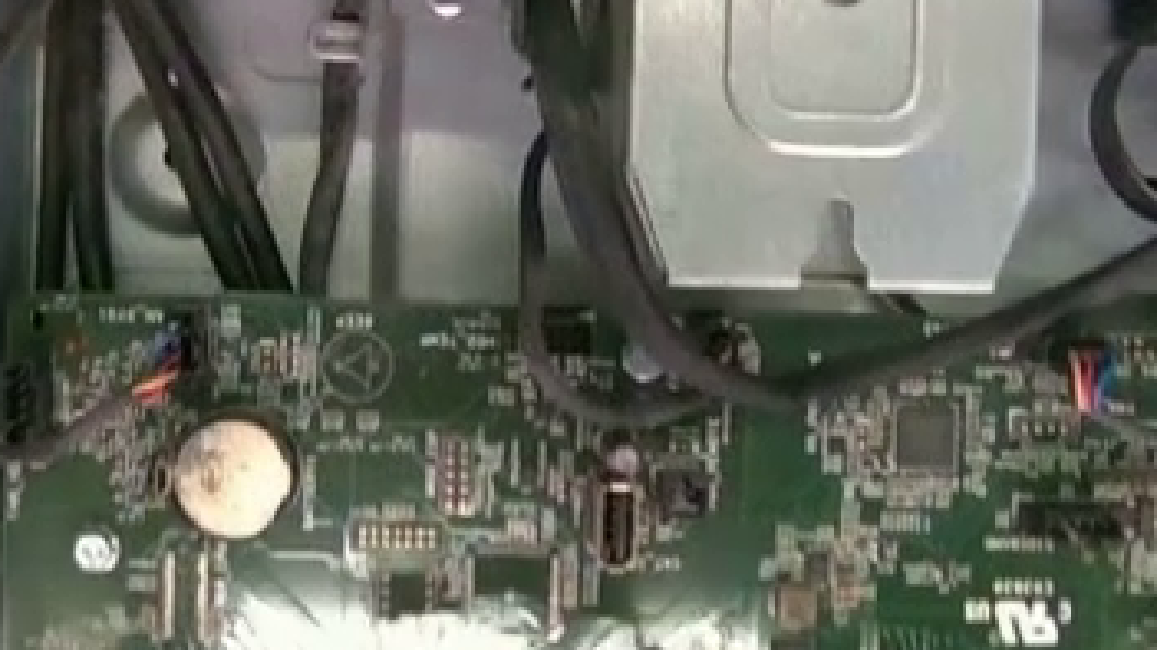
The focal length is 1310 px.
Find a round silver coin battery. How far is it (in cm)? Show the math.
Position in the image: (235, 466)
Opposite edges: (196, 522), (272, 427)
Apparent span = sqrt((272 - 196)^2 + (522 - 427)^2) = 122 px
Physical span: about 2.1 cm
Depth = focal length * physical span / apparent span = 1310 * 2.1 / 122 = 22.5 cm
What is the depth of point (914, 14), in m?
0.152
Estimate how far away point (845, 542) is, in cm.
23.7
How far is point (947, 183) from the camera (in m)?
0.152
